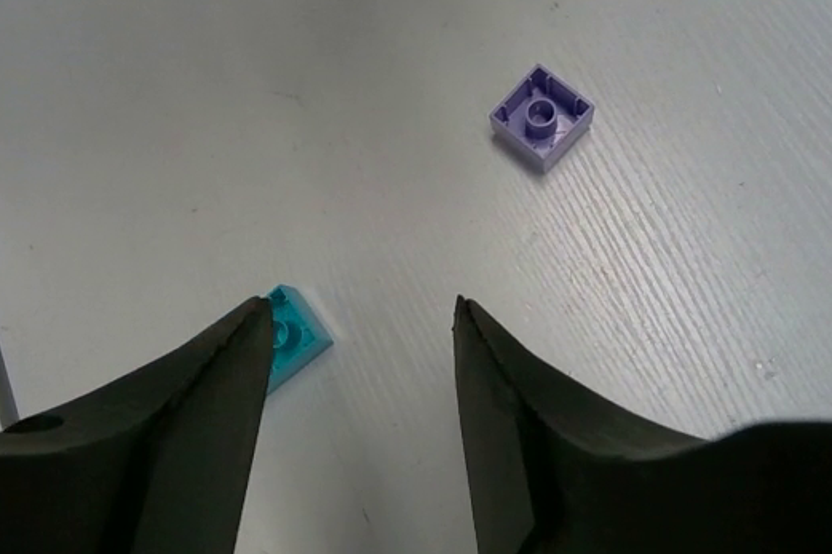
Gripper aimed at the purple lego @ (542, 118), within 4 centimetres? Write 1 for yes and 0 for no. 0
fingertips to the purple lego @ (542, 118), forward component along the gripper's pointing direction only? 0.141 metres
